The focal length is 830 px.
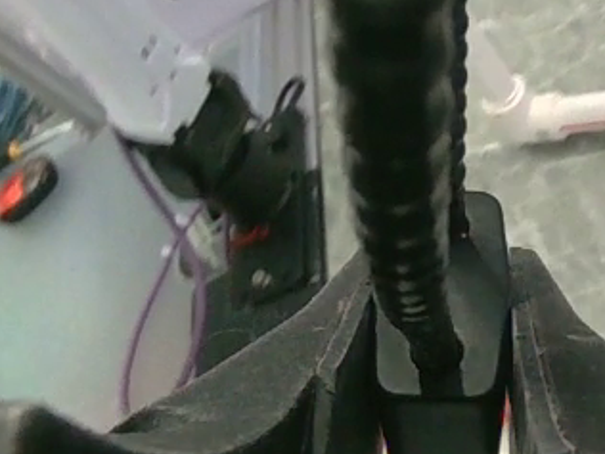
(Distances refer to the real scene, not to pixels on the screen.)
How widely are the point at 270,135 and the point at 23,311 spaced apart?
1.053ft

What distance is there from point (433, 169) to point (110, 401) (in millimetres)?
699

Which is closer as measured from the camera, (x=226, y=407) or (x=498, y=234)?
(x=226, y=407)

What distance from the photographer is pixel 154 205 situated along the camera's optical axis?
0.851 meters

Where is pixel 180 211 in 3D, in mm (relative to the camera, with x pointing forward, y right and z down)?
(816, -109, -16)

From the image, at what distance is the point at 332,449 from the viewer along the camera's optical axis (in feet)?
0.304

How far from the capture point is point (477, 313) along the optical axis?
11.1 cm

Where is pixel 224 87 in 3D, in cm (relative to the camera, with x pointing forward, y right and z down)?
(63.6, -5.5, -10.4)

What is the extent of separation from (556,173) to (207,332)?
1.010 feet

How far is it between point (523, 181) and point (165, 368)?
0.328m

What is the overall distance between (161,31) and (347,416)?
516mm

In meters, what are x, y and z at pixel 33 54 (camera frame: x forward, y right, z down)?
(0.970, -0.286, -0.190)

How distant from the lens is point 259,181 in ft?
2.257

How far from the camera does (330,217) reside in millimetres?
689

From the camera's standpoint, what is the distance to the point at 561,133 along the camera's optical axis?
54.9 centimetres

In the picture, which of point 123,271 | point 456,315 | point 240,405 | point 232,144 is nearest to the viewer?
point 240,405

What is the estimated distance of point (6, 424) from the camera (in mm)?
41

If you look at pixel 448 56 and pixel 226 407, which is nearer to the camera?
pixel 448 56

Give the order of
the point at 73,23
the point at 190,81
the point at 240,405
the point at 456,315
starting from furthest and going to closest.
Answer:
1. the point at 190,81
2. the point at 73,23
3. the point at 456,315
4. the point at 240,405

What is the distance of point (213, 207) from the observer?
30.18 inches

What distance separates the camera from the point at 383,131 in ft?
0.212

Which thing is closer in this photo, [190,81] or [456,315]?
[456,315]

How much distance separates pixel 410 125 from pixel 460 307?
5.3cm
